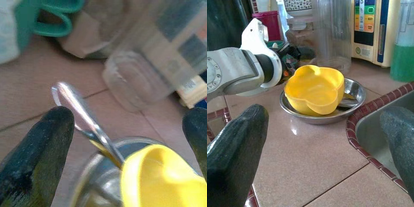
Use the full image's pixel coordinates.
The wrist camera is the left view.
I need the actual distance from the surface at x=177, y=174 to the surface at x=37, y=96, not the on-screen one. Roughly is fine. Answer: 13 centimetres
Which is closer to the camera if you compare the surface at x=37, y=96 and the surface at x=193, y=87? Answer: the surface at x=37, y=96
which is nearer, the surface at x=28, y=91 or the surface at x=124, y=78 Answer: the surface at x=28, y=91
